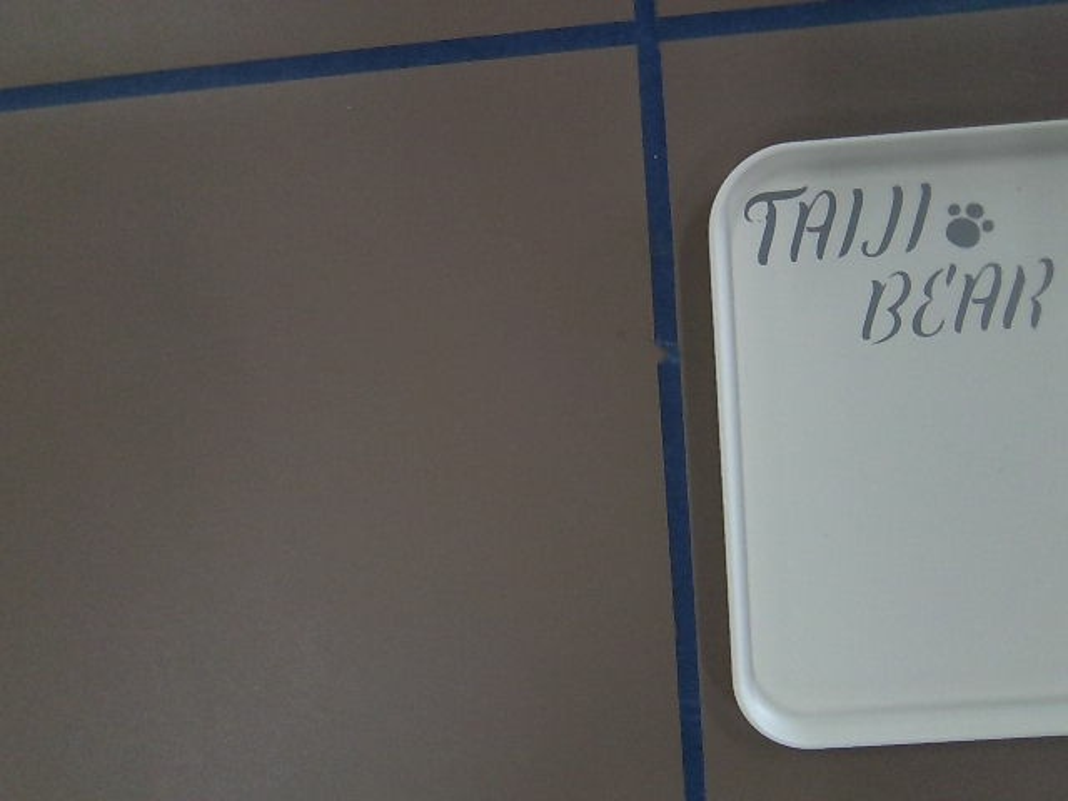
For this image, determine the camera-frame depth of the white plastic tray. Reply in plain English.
About 33.5 centimeters.
